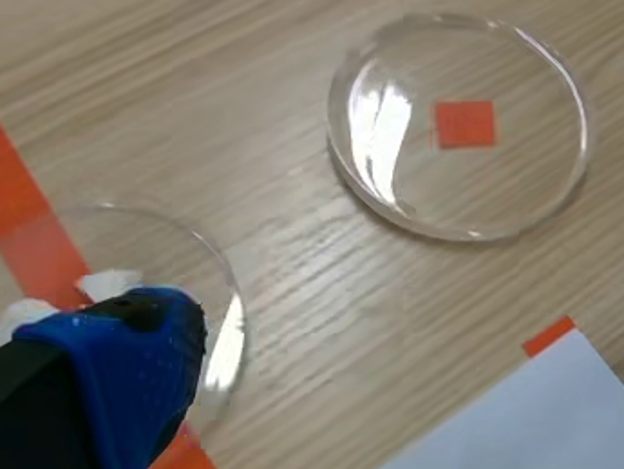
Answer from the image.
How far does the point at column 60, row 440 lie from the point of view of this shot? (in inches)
3.4 in from the camera.
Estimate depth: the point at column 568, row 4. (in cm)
It's about 27.8 cm away.
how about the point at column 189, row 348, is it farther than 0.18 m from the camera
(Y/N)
N
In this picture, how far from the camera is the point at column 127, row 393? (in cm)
It's 9.6 cm away.
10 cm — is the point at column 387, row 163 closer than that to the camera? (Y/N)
N
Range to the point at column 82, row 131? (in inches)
The depth is 10.0 in.
